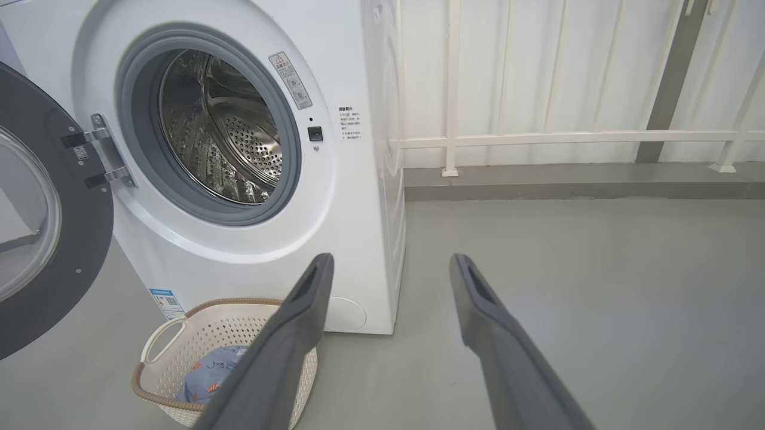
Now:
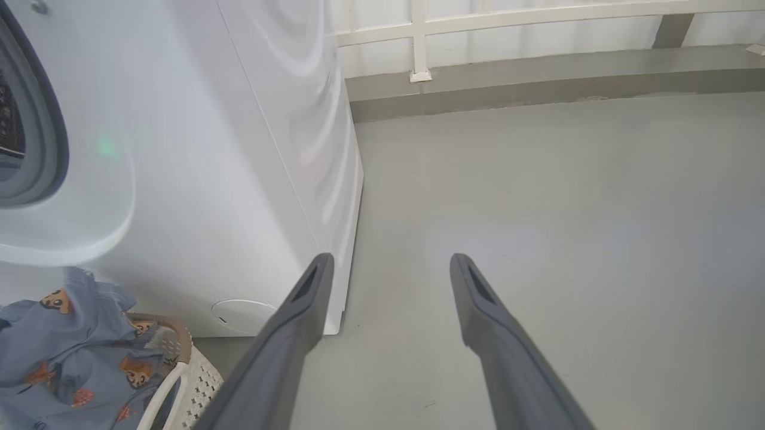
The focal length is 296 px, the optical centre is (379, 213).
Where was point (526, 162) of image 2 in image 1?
[528, 240]
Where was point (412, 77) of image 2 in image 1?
[443, 173]
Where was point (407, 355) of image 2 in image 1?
[438, 354]
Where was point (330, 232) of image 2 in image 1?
[394, 267]
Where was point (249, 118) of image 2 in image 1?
[382, 197]
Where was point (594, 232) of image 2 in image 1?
[574, 290]
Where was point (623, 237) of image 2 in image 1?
[594, 295]
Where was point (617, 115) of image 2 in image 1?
[601, 212]
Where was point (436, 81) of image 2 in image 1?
[462, 177]
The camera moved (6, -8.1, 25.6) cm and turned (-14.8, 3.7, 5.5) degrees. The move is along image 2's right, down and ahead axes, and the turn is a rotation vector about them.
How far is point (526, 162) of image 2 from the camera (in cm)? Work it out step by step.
Same point in image 1: (528, 240)
Lens distortion: small
Without the rotation = (528, 240) rotated by (14.8, -3.7, -5.5) degrees = (505, 150)
Disparity in x = 505 - 526 = -21 px
Pixels from centre = 505 - 379 = 126 px
Depth = (focal length · move right - pixels from centre · move ahead) / disparity = (296 · 6 - 126 · 25.6) / (-21) = (1776 - 3225.6) / (-21) = -1449.6 / (-21) = 69.0 cm
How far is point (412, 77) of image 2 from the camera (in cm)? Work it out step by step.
Same point in image 1: (443, 173)
Lens distortion: small
Without the rotation = (443, 173) rotated by (14.8, -3.7, -5.5) degrees = (419, 86)
Disparity in y = 86 - 77 = 9 px, too small to triangulate
Depth ≈ 95.6 cm
